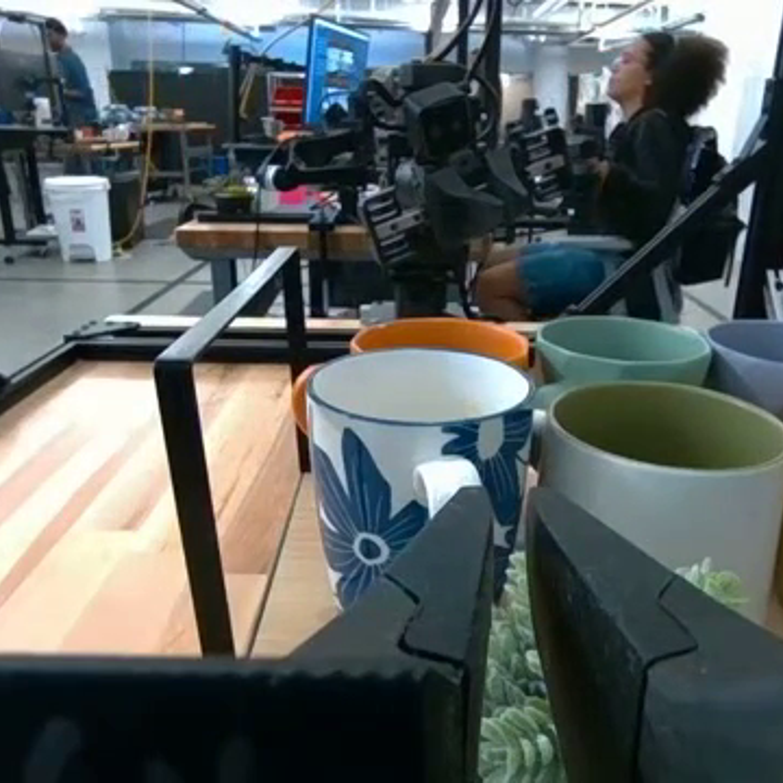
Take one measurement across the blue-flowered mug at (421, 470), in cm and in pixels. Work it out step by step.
True size ≈ 7.6 cm
Endpoints: (317, 484), (526, 457)
Size in pixels = √((526 − 317)² + (484 − 457)²) = 211 px
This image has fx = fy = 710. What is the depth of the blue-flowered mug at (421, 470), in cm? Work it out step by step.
Distance from the camera = focal length × true size ÷ size in pixels = 710 × 7.6 ÷ 211 = 25.6 cm
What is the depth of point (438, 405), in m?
0.299
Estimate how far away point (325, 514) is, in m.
0.263
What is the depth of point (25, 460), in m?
0.531
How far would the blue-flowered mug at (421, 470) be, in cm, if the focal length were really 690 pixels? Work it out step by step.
Distance from the camera = focal length × true size ÷ size in pixels = 690 × 7.6 ÷ 211 = 24.9 cm
